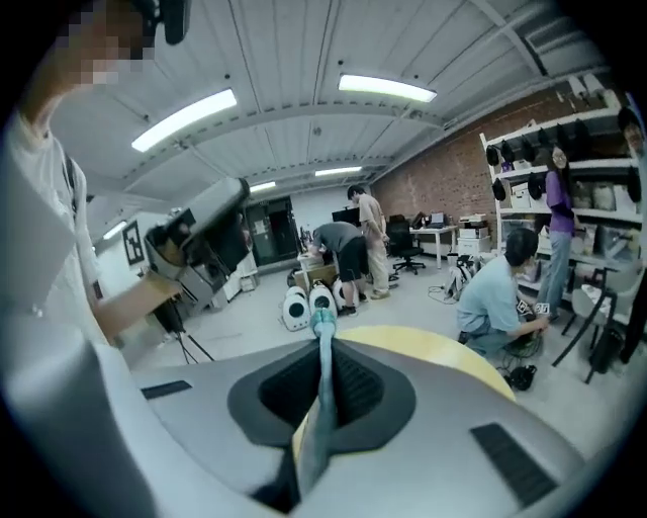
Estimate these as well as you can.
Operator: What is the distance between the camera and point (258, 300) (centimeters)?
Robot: Roughly 290.3 cm from the viewpoint.
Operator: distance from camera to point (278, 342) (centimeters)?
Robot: About 159.3 cm from the camera.
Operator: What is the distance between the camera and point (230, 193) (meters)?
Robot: 0.140 m, roughly.
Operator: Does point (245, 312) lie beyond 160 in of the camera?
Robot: no
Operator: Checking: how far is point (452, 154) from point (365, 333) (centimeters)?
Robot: Roughly 359.8 cm in a straight line.
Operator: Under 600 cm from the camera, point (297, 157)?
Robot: yes
